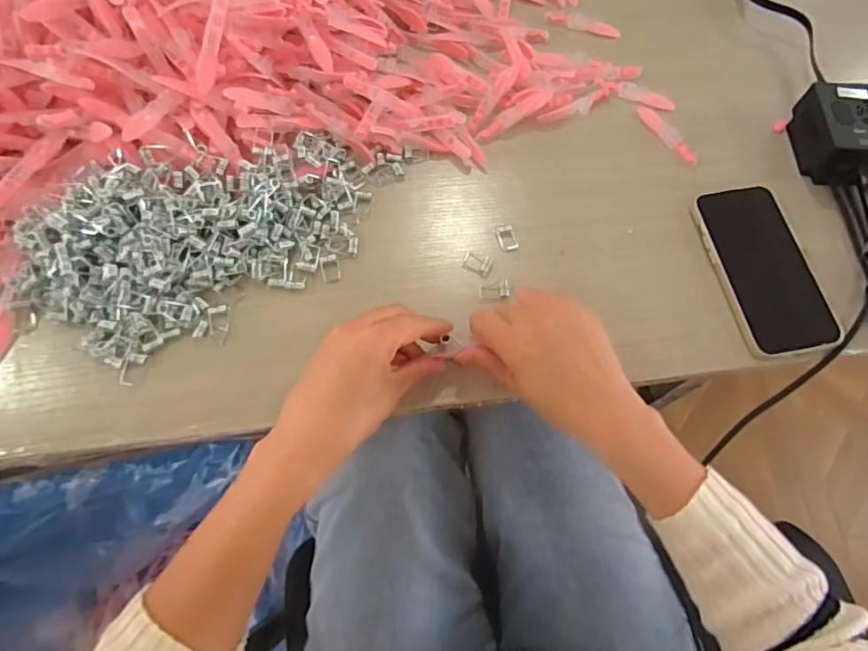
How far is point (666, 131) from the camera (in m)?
0.489
